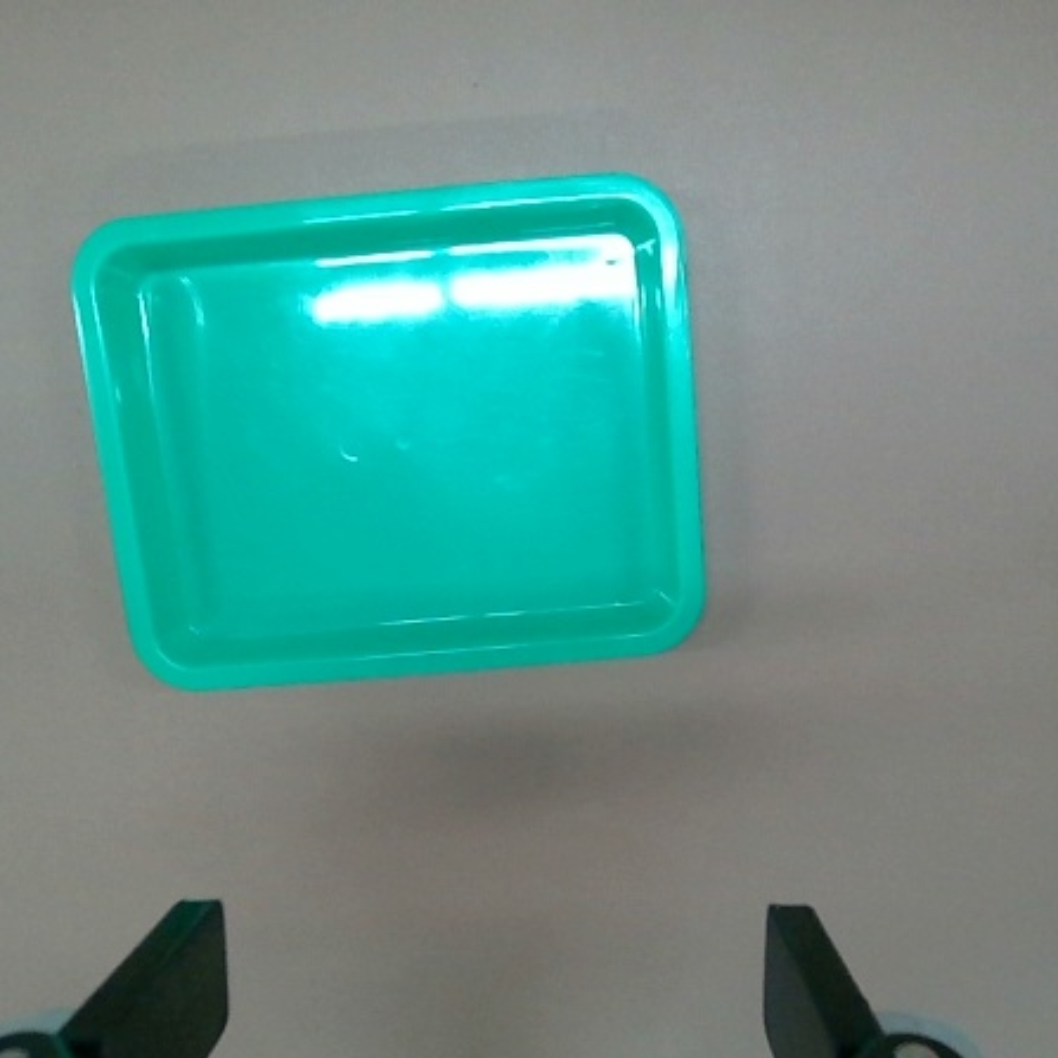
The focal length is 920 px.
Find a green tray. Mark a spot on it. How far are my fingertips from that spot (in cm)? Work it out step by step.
Where the fingertips would meet: pixel (498, 925), depth ≈ 16.4 cm
Green tray: pixel (394, 420), depth ≈ 53.0 cm
Forward = object depth − fingertip depth = 53.0 − 16.4 = 36.6 cm
Right of the fingertips ≈ -8.3 cm
Down from the fingertips ≈ -15.4 cm
Total distance = √(forward² + right² + down²) = √(36.6² + (-8.3)² + (-15.4)²) = 40.6 cm
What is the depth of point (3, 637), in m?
0.56
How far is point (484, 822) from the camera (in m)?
0.58
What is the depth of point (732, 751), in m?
0.57
